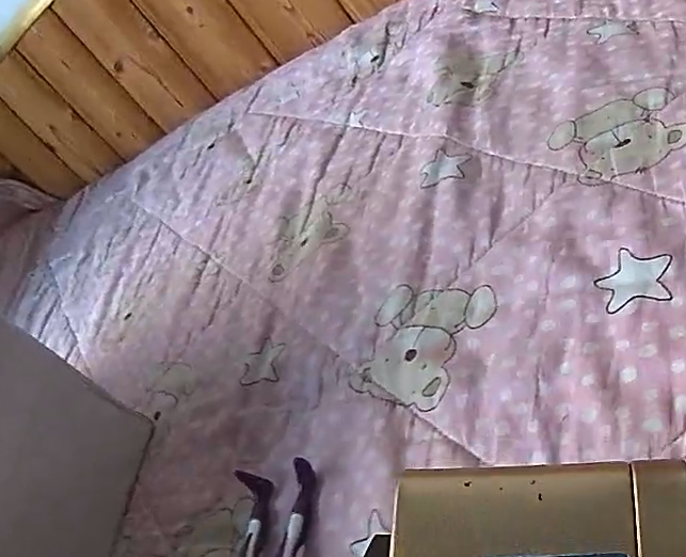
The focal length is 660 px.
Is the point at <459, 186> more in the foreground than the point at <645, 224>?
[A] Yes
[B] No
[B]

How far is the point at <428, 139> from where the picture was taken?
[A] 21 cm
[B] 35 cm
[B]

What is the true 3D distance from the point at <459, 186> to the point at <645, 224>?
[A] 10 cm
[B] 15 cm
[A]

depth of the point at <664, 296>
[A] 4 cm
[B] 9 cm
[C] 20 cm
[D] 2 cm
[C]

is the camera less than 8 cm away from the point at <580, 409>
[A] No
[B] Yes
[A]

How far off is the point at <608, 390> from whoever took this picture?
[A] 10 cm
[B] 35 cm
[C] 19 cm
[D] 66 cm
[C]

